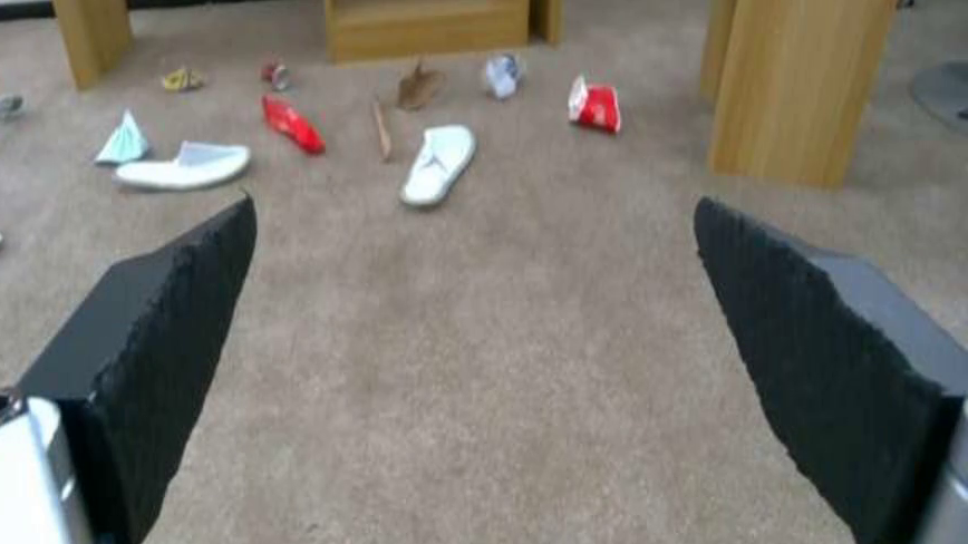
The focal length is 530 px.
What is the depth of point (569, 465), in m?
0.613
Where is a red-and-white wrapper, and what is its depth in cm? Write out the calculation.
Pixel: (594, 102)
Opposite edges: (570, 97), (619, 110)
Span in pixels = sqrt((619 - 570)**2 + (110 - 97)**2) = 51 px
Physical span ~ 11.2 cm
Depth = focal length * physical span / span in pixels = 530 * 11.2 / 51 = 116.4 cm
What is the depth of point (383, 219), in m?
0.973
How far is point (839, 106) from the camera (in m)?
0.942
